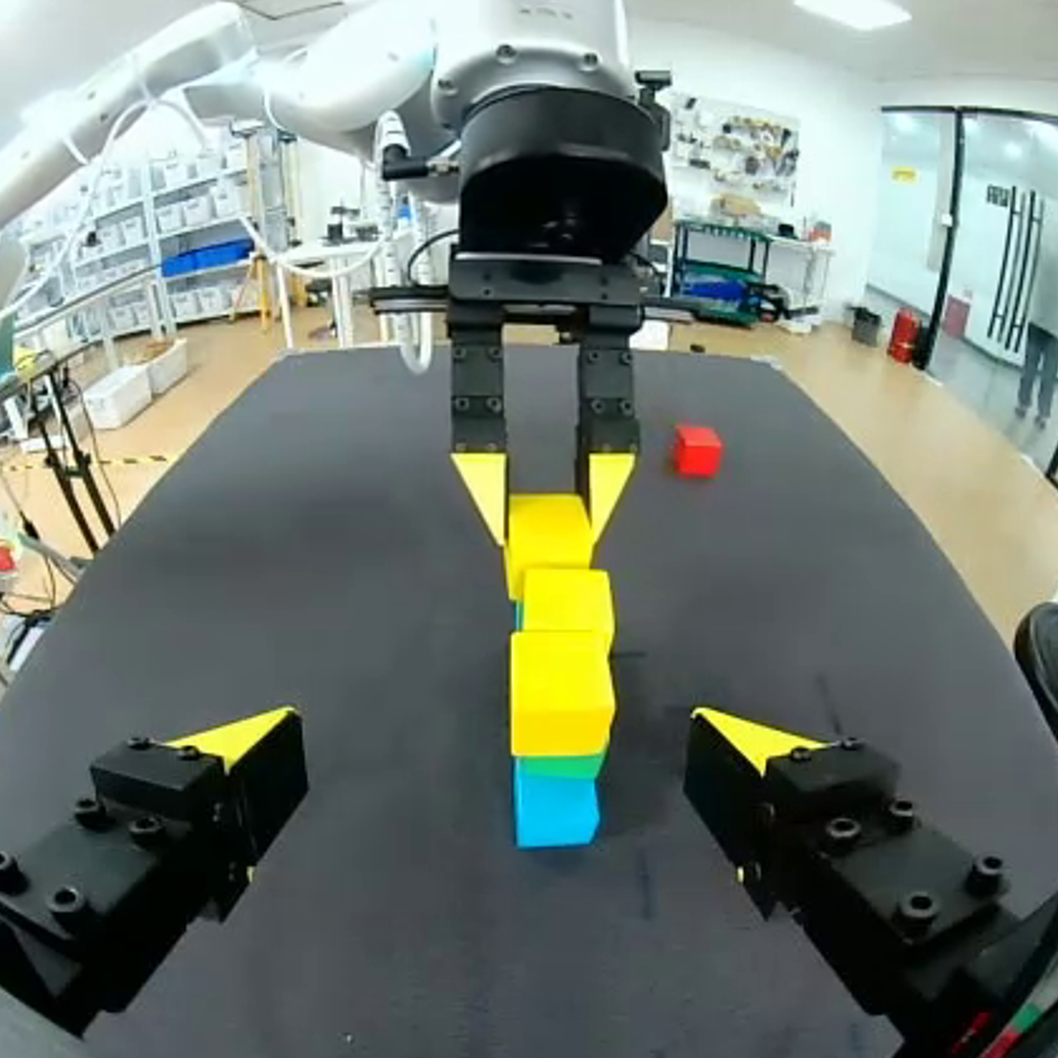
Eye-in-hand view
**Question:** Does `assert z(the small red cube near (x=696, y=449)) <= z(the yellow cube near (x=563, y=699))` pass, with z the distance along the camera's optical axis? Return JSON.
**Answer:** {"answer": "no"}

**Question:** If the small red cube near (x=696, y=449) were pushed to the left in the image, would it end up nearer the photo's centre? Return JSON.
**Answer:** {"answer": "yes"}

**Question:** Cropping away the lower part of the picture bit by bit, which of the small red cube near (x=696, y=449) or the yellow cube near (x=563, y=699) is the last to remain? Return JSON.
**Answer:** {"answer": "the small red cube"}

